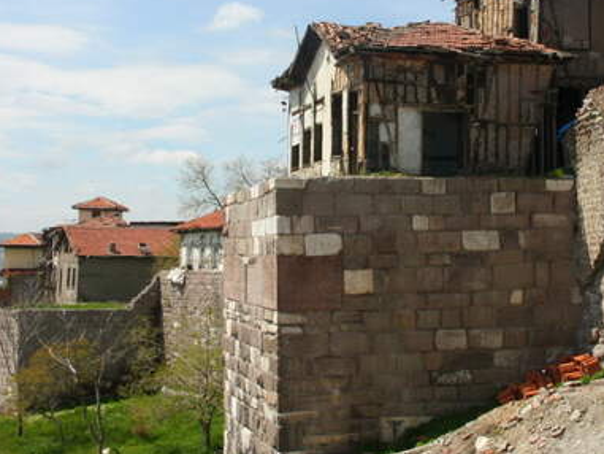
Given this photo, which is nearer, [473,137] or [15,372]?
[473,137]

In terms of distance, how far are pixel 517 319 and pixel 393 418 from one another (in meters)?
2.36

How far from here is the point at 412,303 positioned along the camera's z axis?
1372 cm

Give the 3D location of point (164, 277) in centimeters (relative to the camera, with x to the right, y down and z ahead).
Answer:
(-453, 164, 3194)

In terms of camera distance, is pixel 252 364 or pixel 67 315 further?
pixel 67 315

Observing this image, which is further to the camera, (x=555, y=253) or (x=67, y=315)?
(x=67, y=315)

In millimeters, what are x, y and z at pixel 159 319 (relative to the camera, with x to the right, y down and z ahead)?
(-4708, 3068, 32144)

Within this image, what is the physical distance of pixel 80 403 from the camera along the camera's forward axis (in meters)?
30.5

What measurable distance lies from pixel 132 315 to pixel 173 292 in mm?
1653

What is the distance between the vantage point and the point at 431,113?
52.8ft

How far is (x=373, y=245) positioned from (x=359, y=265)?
0.36m

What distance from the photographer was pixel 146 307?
32.1 m

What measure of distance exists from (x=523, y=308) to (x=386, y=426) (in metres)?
2.70

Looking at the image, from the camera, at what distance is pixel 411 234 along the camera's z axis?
45.2 ft

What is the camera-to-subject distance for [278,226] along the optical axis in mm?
13335

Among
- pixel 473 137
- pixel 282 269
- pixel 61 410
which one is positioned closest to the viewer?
pixel 282 269

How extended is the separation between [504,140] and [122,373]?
18918mm

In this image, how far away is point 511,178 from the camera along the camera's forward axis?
14.2m

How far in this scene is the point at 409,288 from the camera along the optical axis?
13.7 m

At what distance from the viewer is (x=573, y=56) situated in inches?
666

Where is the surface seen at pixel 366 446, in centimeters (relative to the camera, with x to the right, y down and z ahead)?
(93, 311, 1357)

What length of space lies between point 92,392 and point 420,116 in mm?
18493

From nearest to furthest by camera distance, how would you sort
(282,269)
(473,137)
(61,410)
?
(282,269) → (473,137) → (61,410)
